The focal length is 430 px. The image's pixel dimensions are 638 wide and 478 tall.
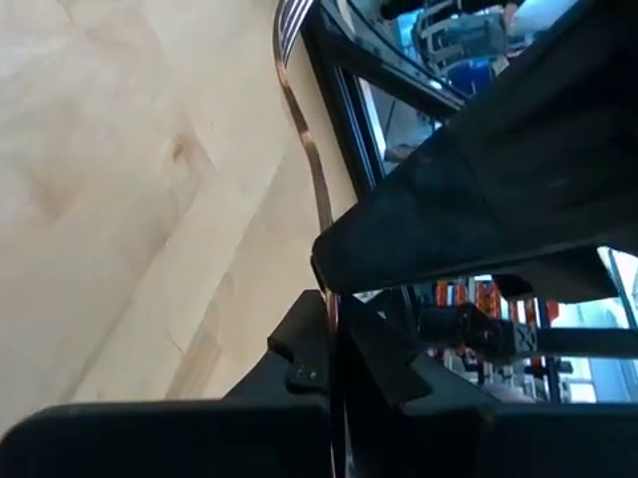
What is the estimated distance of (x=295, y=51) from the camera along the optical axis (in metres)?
0.375

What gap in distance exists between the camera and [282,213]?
13.03 inches

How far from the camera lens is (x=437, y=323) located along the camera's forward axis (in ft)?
2.197

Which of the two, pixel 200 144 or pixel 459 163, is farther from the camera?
pixel 200 144

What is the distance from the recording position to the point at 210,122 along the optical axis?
253 millimetres

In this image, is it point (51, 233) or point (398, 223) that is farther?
point (51, 233)

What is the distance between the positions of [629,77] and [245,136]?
0.778ft

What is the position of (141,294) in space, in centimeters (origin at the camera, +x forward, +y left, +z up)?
(19.5, 8.3, -2.6)

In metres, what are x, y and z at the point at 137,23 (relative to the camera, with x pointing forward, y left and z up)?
(0.203, 0.088, 0.105)

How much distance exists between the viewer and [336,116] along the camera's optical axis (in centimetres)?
44.4

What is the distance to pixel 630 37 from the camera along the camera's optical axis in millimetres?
76

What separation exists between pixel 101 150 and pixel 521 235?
16.7 centimetres

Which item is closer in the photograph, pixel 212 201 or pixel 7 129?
pixel 7 129

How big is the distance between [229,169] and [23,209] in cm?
13.6

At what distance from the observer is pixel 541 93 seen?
3.41 inches

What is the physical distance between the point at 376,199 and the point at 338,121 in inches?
14.64

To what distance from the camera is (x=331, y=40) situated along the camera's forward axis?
1.308ft

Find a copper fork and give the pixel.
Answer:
(302, 133)
